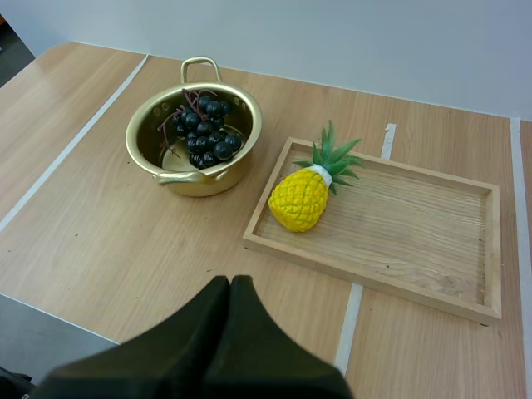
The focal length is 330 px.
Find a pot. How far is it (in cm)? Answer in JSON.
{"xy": [172, 172], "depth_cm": 33.8}
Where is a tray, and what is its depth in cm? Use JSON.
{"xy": [412, 234], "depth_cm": 36.3}
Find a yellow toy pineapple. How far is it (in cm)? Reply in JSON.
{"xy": [298, 199], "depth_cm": 33.0}
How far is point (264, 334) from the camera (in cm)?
7.4
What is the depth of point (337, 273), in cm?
34.3
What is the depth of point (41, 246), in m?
0.393
